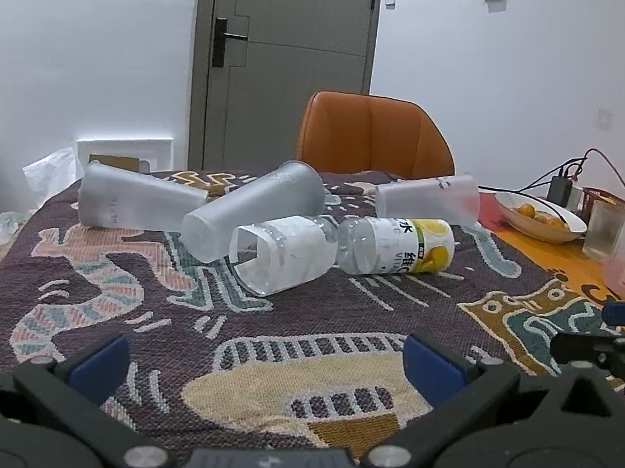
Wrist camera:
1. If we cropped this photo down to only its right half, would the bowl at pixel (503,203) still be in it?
yes
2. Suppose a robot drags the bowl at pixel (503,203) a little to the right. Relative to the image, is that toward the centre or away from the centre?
away from the centre
